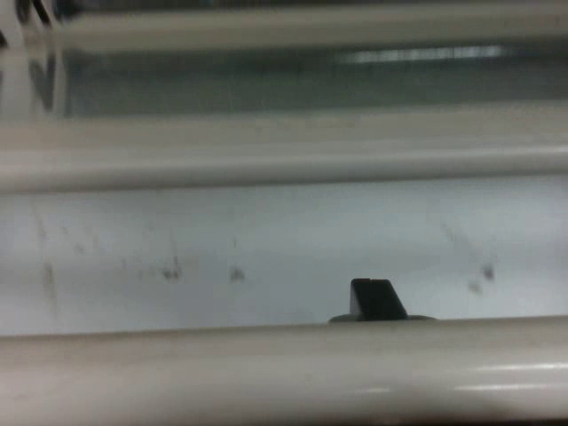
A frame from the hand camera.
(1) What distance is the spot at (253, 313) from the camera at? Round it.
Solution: 11 in
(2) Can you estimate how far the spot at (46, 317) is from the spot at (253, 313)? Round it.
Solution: 4 in
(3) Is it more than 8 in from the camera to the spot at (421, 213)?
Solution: yes
